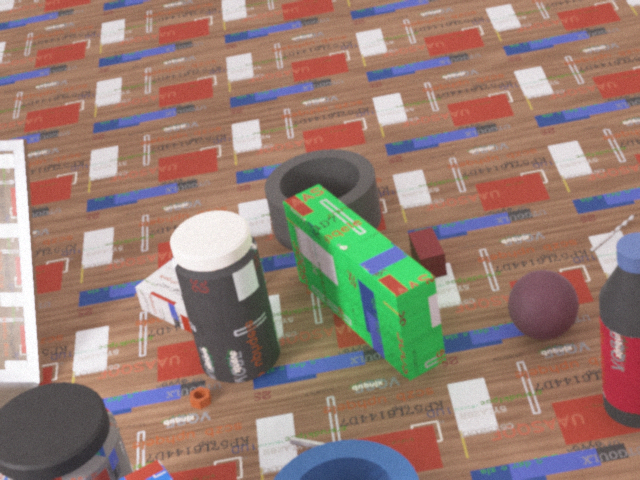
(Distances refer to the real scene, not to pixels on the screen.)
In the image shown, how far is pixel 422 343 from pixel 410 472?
0.132 meters

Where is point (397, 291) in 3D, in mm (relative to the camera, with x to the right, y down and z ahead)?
(60, 40, 1021)

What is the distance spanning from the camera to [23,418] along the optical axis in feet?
2.873

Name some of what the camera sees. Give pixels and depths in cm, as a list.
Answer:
- box (366,281): 105.6 cm
- nut (202,395): 109.2 cm

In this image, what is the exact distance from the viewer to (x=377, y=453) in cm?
97.8

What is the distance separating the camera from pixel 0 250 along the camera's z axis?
1120 mm

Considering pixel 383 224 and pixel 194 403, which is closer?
pixel 194 403

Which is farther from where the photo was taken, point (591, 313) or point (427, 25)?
point (427, 25)

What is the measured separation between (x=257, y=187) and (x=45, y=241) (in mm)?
217

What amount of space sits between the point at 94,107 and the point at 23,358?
46.8cm

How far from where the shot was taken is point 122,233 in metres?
1.305

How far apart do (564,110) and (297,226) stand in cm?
36.6

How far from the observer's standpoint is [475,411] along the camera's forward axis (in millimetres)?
1031

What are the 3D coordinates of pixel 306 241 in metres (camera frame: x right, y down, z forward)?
(-0.012, 0.001, 1.138)

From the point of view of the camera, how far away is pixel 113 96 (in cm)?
153.3

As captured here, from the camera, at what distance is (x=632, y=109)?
1339 millimetres

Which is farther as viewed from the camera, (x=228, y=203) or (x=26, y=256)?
(x=228, y=203)

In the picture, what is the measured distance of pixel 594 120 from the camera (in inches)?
52.50
